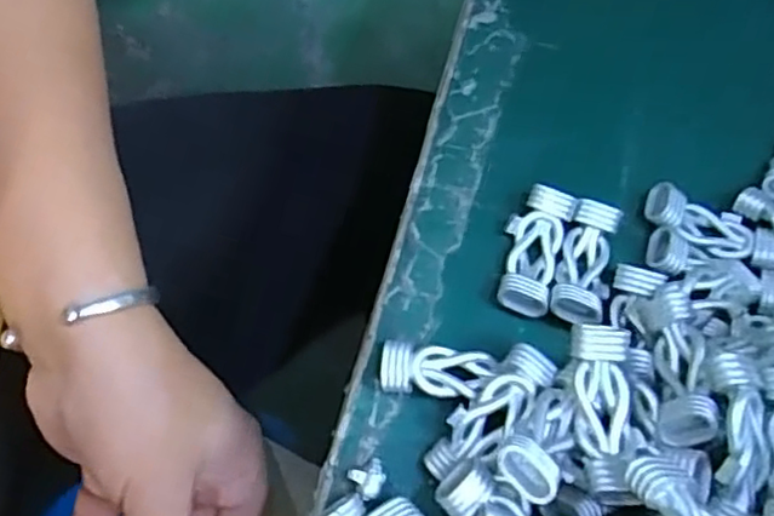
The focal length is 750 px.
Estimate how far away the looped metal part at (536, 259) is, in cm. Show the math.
Endpoints: (549, 187), (515, 313)
True span ≈ 4.3 cm
Span in pixels = √((549 - 515)² + (313 - 187)²) = 131 px
Distance = focal length × true span / span in pixels = 750 × 4.3 / 131 = 24.6 cm
